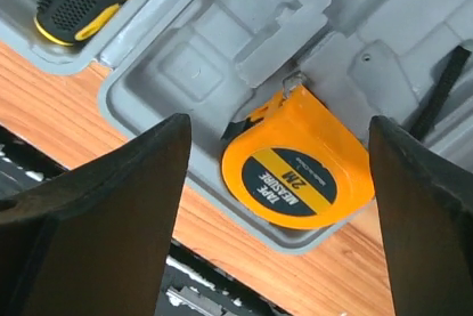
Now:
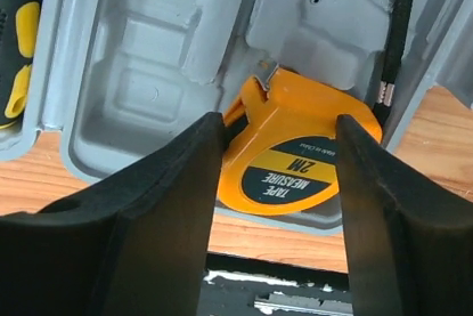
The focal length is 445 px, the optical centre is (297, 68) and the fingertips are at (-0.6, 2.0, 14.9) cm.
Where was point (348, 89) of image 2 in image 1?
[361, 139]
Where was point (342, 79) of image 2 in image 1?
[360, 128]
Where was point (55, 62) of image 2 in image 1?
[141, 12]
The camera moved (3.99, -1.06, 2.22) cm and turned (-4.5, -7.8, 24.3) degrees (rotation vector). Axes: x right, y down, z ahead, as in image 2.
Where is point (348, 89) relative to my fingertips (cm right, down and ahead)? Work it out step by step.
Same point in image 1: (361, 139)
Lens distortion: small
With the camera's turn undone = (361, 139) rotated by (4.5, 7.8, -24.3) degrees = (439, 60)
Shift in x = 439 - 348 = 91 px
Pixels from centre = 439 - 297 = 142 px
Depth = (focal length * move right - pixels from centre * move ahead) / shift = (445 * 3.99 - 142 * 2.22) / 91 = (1775.55 - 315.24) / 91 = 1460.31 / 91 = 16.0 cm
Right of the camera = (x - centre x) * depth / focal length = (348 - 297) * 16.0 / 445 = 1.8 cm
Down from the camera = (y - centre y) * depth / focal length = (89 - 68) * 16.0 / 445 = 0.8 cm
From the fingertips = (right, down, depth) - fingertips = (1.8, 0.8, 16.0) - (-0.6, 2.0, 14.9) = (2.4, -1.2, 1.1) cm
Between the fingers? no
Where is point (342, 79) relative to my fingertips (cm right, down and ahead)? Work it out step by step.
Same point in image 1: (360, 128)
Lens distortion: small
With the camera's turn undone = (360, 128) rotated by (4.5, 7.8, -24.3) degrees = (434, 50)
Shift in x = 434 - 342 = 92 px
Pixels from centre = 434 - 297 = 137 px
Depth = (focal length * move right - pixels from centre * move ahead) / shift = (445 * 3.99 - 137 * 2.22) / 92 = (1775.55 - 304.14) / 92 = 1471.41 / 92 = 16.0 cm
Right of the camera = (x - centre x) * depth / focal length = (342 - 297) * 16.0 / 445 = 1.6 cm
Down from the camera = (y - centre y) * depth / focal length = (79 - 68) * 16.0 / 445 = 0.4 cm
From the fingertips = (right, down, depth) - fingertips = (1.6, 0.4, 16.0) - (-0.6, 2.0, 14.9) = (2.2, -1.6, 1.1) cm
Between the fingers? no
